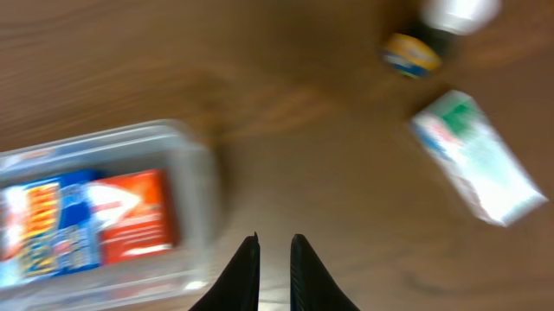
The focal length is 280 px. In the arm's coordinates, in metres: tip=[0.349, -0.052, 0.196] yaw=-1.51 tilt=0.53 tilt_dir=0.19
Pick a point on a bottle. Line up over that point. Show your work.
Bottle: pixel (418, 47)
Spot straight below the gripper: (289, 205)
Error right in the image ≈ 0.112 m
Error up in the image ≈ 0.141 m
Image right, in the arm's axes = (cos(yaw), sin(yaw)) = (cos(-1.51), sin(-1.51)) = (0.061, -0.998)
Image up, in the arm's axes = (-sin(yaw), cos(yaw)) = (0.998, 0.061)
Move = error right × image right + error up × image up = 0.112 × (0.061, -0.998) + 0.141 × (0.998, 0.061) = (0.148, -0.103) m
Target = tip + move = (0.349, -0.052) + (0.148, -0.103) = (0.497, -0.155) m
Distance to move = √(0.148² + (-0.103)²) = 0.180 m
Already lined up (within 0.02 m)? 0.180 ≥ 0.02, so no
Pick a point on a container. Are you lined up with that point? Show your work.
Container: pixel (93, 284)
Spot straight below the gripper: (289, 205)
Error right in the image ≈ -0.215 m
Error up in the image ≈ -0.090 m
Image right, in the arm's axes = (cos(yaw), sin(yaw)) = (cos(-1.51), sin(-1.51)) = (0.061, -0.998)
Image up, in the arm's axes = (-sin(yaw), cos(yaw)) = (0.998, 0.061)
Move = error right × image right + error up × image up = -0.215 × (0.061, -0.998) + (-0.090) × (0.998, 0.061) = (-0.103, 0.209) m
Target = tip + move = (0.349, -0.052) + (-0.103, 0.209) = (0.246, 0.157) m
Distance to move = √((-0.103)² + 0.209²) = 0.233 m
Lined up (within 0.02 m)? 0.233 ≥ 0.02, so no
